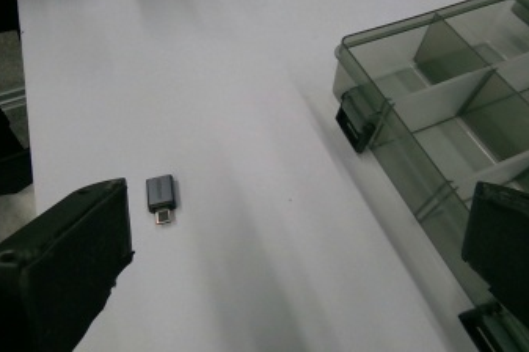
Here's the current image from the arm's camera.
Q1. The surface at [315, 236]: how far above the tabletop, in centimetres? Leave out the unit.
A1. 0.0

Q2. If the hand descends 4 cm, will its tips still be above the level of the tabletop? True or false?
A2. true

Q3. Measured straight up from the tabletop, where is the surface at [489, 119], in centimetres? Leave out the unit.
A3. 1.9

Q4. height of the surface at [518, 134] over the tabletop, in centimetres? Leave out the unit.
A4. 2.5

